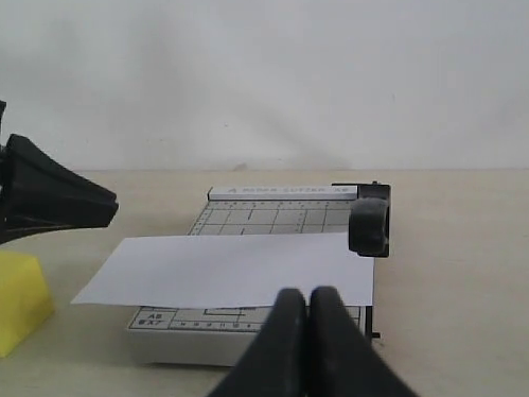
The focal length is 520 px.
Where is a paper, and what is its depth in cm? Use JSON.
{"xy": [182, 271], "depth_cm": 45.4}
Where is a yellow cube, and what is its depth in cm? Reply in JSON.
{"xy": [13, 305], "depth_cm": 43.4}
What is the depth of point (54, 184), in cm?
31.4
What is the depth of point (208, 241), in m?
0.495
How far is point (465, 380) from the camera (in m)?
0.374
